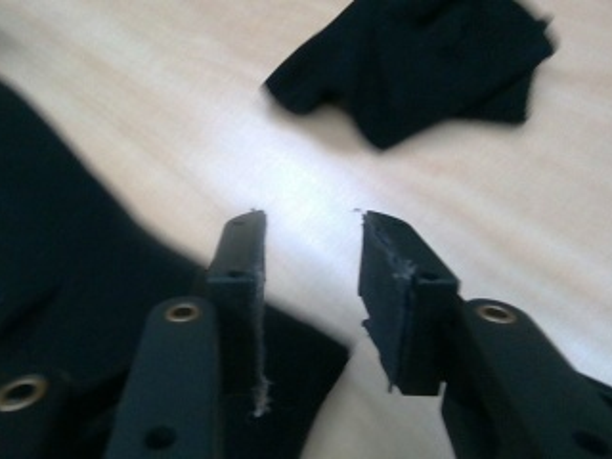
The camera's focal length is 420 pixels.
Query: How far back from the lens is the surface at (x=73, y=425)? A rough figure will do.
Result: 5 cm
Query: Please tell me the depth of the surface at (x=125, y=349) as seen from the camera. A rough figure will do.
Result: 14 cm
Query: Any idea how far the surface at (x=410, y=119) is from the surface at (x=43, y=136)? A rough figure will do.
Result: 18 cm
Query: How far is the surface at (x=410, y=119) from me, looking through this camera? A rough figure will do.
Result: 18 cm
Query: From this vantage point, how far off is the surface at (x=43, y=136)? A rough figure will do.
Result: 20 cm
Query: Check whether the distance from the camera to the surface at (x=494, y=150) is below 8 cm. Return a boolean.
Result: false
